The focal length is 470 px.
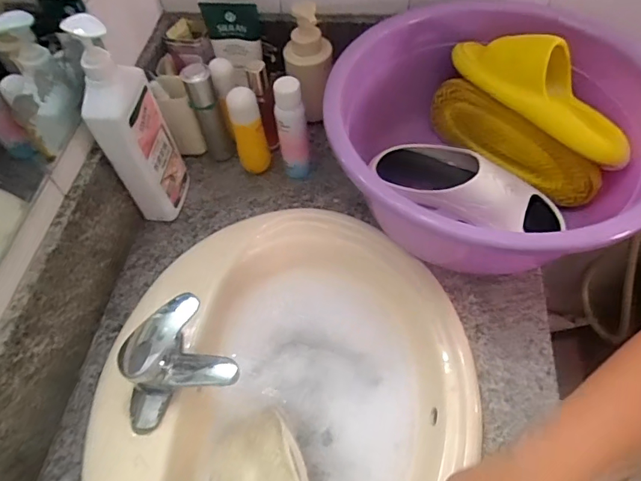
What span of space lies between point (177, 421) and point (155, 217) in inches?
12.16

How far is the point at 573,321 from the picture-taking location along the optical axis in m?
1.444

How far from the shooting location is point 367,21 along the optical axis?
0.731 m

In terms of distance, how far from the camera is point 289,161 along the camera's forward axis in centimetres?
72.4

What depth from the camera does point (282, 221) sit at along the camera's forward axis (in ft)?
2.292

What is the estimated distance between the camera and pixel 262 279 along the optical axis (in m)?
0.675

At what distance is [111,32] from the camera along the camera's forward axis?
77.7 cm

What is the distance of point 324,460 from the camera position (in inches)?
23.17

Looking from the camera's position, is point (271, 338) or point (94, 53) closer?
point (94, 53)

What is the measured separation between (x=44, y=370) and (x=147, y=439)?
141mm

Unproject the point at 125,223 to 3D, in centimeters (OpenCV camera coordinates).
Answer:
(-28.7, -2.5, 69.3)

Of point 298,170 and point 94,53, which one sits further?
point 298,170

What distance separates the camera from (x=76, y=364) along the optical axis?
0.591 m

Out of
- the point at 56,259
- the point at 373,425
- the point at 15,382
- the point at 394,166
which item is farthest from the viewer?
the point at 394,166

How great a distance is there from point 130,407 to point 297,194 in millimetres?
382

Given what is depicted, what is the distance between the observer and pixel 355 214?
0.725 metres

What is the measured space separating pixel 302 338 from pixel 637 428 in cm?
40.2

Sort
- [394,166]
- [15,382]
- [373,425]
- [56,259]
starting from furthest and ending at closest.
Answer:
[394,166]
[373,425]
[56,259]
[15,382]

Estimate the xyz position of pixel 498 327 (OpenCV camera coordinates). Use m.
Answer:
(0.229, 0.112, 0.608)

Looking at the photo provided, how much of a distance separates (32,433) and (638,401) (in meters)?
0.589

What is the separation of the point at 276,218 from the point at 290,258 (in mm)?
66

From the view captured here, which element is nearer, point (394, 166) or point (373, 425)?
point (373, 425)

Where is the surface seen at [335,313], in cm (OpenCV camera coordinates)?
(2.1, 10.2, 66.0)
